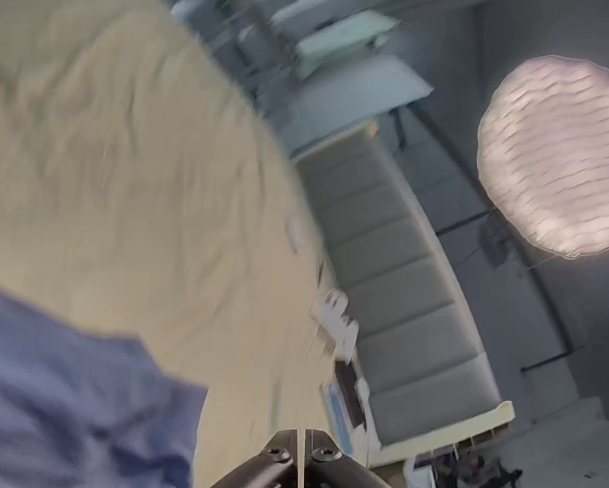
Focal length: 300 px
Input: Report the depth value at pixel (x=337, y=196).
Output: Approximately 110.6cm.
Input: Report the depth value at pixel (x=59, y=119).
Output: Approximately 20.6cm.
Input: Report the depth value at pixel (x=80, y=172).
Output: Approximately 21.5cm.
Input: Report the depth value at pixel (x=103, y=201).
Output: Approximately 23.3cm.
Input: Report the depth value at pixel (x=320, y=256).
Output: Approximately 98.0cm.
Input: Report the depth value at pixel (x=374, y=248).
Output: Approximately 95.6cm.
